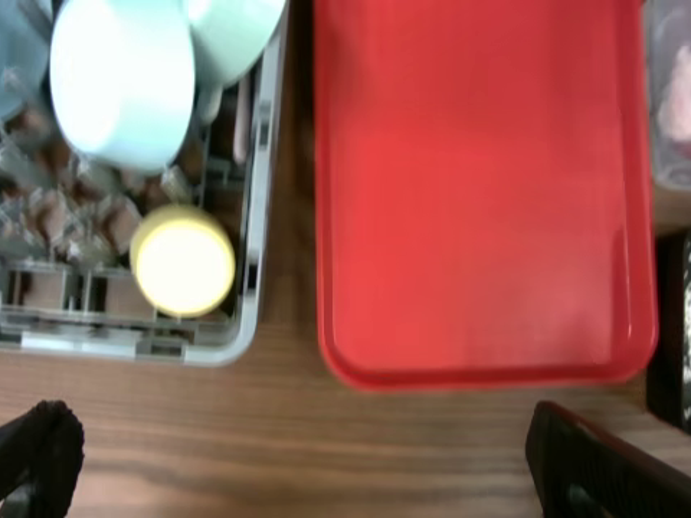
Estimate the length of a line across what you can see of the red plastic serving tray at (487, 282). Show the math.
Actual size ≈ 29.8 cm
Opposite edges: (316, 195), (649, 189)
Apparent size = √((649 − 316)² + (195 − 189)²) = 333 px
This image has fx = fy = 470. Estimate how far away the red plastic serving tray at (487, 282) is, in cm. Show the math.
Depth = focal length × actual size ÷ apparent size = 470 × 29.8 ÷ 333 = 42.1 cm
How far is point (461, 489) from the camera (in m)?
0.39
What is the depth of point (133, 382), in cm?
36.9
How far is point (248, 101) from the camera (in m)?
0.32
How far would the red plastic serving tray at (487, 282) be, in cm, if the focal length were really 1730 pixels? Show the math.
Depth = focal length × actual size ÷ apparent size = 1730 × 29.8 ÷ 333 = 154.8 cm
